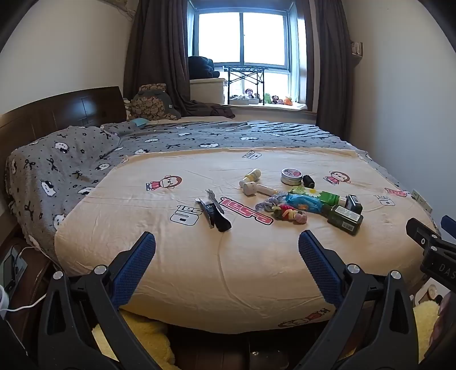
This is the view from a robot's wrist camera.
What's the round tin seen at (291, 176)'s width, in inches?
2.6 in
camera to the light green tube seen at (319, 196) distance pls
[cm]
43.0 cm
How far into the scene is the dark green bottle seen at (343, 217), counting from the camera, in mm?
314 mm
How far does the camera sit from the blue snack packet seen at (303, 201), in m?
0.400 m
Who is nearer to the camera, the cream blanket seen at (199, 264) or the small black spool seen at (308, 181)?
the cream blanket
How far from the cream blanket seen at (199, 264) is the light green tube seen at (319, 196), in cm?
34.8 cm
